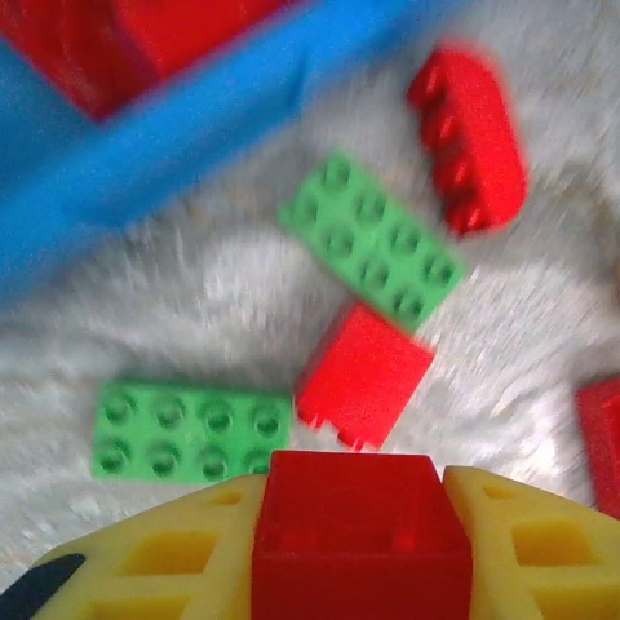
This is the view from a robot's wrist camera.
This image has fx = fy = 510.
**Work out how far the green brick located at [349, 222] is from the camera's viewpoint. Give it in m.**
Approx. 0.173 meters.

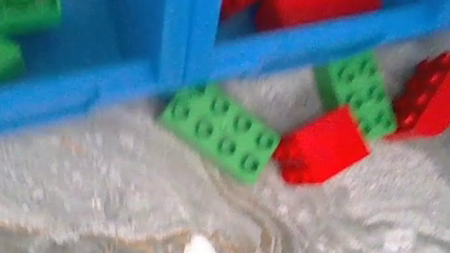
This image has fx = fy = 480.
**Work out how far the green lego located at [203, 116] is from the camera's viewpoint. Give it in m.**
Approx. 0.259 meters.

